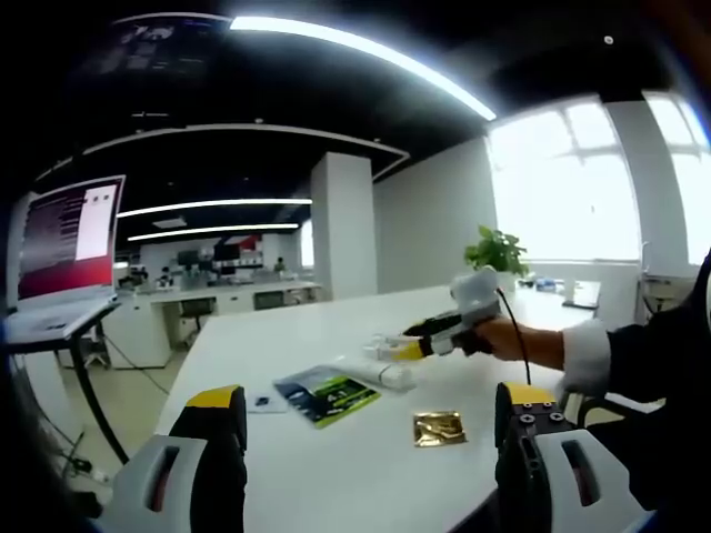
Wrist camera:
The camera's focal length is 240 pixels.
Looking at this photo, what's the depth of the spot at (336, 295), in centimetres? 316.2 cm
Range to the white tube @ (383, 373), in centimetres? 35.9 cm
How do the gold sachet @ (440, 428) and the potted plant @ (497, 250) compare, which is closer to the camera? the gold sachet
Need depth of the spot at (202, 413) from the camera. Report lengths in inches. 2.6 in
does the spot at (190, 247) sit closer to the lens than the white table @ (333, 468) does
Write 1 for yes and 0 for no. 0
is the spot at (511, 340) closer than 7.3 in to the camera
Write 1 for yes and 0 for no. 0
